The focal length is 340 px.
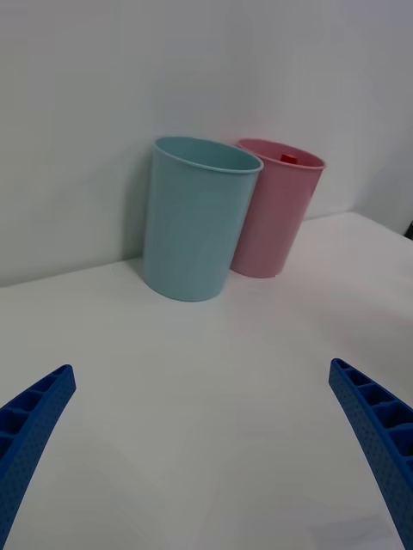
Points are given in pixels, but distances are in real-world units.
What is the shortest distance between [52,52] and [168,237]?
26.2cm

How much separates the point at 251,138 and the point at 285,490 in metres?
0.569

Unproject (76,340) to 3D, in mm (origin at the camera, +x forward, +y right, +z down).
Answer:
(445, -170, 85)

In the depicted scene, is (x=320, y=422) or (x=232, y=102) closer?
(x=320, y=422)

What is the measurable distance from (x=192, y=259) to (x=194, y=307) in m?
0.086

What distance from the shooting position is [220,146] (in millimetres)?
560

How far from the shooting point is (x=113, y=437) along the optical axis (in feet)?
1.139

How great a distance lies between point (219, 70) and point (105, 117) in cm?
20.3

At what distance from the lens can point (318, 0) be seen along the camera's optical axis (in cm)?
57.1

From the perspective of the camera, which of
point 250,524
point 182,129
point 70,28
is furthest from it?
point 182,129

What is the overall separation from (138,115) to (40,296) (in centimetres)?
30.3

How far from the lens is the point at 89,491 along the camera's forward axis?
0.991 ft

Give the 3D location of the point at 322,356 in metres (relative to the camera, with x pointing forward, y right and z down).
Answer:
(0.509, 0.177, 0.120)

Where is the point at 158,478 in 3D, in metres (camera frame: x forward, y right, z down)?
(0.322, -0.045, 0.193)

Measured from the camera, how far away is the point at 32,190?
0.458 metres

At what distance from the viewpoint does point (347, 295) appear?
26.55 inches

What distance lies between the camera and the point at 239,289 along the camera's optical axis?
618mm

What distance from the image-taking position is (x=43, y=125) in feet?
1.387

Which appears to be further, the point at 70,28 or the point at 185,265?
the point at 185,265

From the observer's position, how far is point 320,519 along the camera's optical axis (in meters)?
0.316

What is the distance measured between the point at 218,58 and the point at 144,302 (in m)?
0.394

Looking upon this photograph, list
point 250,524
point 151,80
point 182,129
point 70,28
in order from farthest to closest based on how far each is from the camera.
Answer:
point 182,129 → point 151,80 → point 70,28 → point 250,524

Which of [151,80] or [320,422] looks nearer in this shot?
[320,422]
